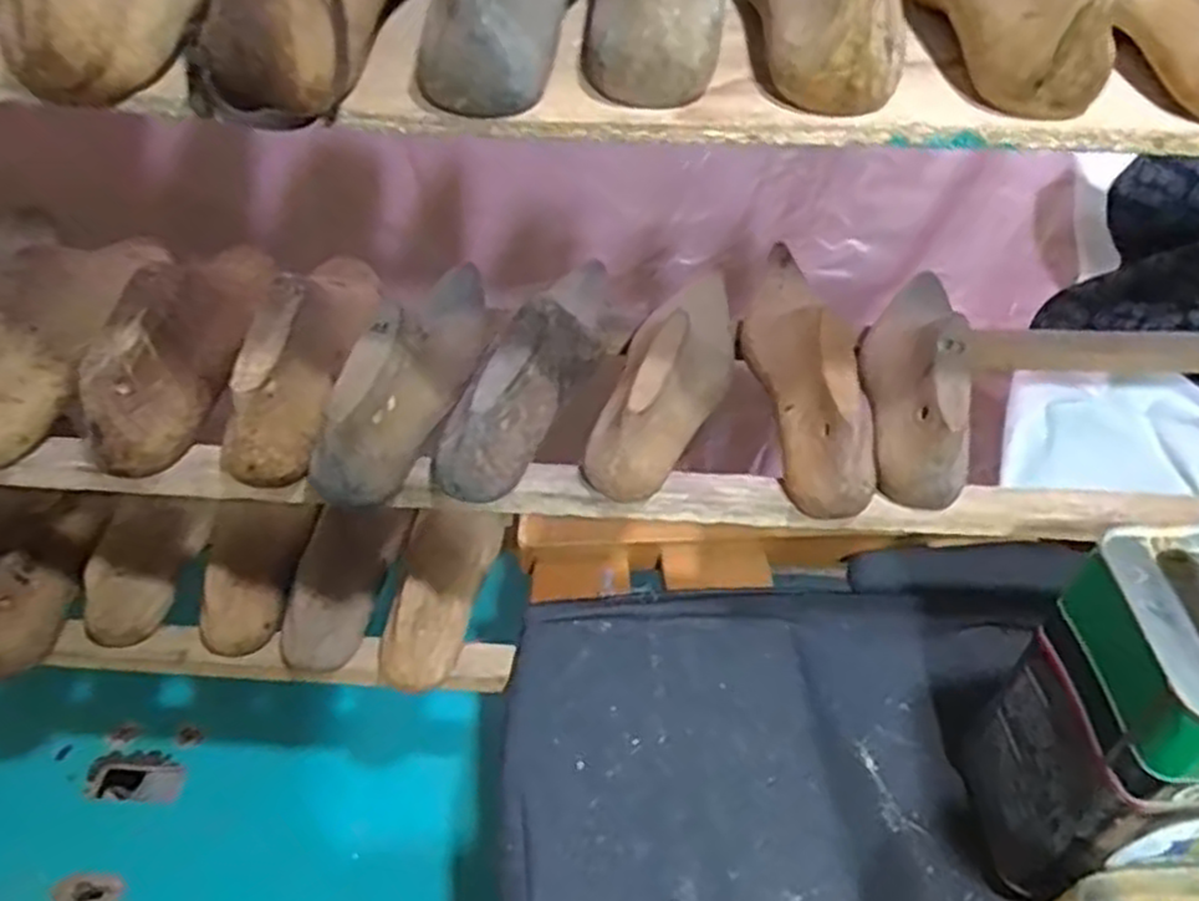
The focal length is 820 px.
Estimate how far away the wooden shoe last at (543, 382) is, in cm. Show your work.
Opposite edges: (606, 270), (440, 491)
Actual size ≈ 17.9 cm
Size in the image = √((606 - 440)² + (491 - 270)²) = 276 px
Distance = focal length × actual size / size in the image = 820 × 17.9 / 276 = 53.2 cm
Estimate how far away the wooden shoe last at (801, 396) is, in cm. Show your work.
Opposite edges: (776, 242), (859, 512)
Actual size ≈ 18.8 cm
Size in the image = √((859 - 776)² + (512 - 242)²) = 282 px
Distance = focal length × actual size / size in the image = 820 × 18.8 / 282 = 54.7 cm
